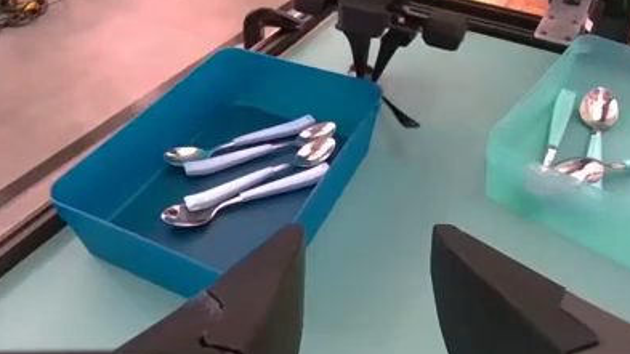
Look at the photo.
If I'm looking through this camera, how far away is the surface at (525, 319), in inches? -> 2.6 inches
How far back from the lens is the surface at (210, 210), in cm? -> 46.1 centimeters
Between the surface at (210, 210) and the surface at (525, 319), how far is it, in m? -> 0.412 meters
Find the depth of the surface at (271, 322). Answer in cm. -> 7.2 centimeters
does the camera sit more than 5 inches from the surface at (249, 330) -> No
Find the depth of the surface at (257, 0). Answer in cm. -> 283.4 centimeters
